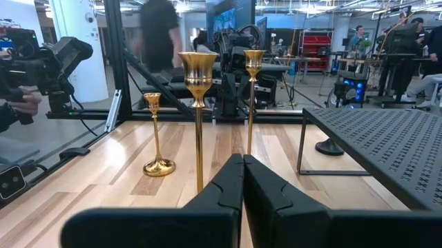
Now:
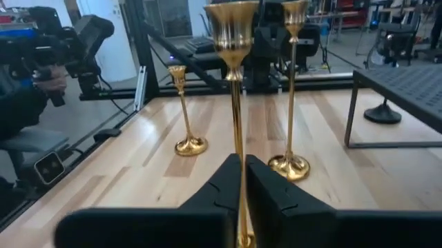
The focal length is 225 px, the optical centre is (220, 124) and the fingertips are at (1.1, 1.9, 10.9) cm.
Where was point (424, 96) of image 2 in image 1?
[354, 134]
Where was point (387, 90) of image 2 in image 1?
[325, 127]
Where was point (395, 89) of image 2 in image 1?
[332, 127]
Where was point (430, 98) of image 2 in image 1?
[358, 137]
